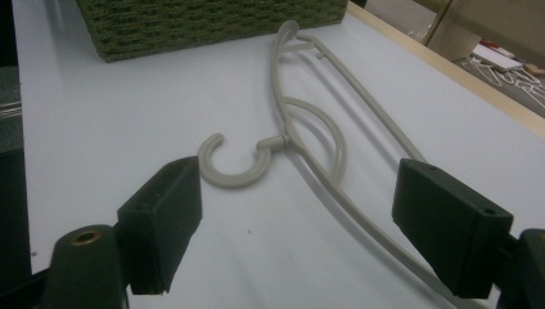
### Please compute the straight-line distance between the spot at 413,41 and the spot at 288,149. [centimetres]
~40.2 centimetres

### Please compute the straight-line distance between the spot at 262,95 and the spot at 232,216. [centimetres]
~15.7 centimetres

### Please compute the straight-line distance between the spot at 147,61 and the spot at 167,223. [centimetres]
~32.0 centimetres

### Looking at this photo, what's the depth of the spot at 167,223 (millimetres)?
~71 millimetres

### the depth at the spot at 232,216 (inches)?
~8.5 inches

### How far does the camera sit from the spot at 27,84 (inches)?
~11.2 inches

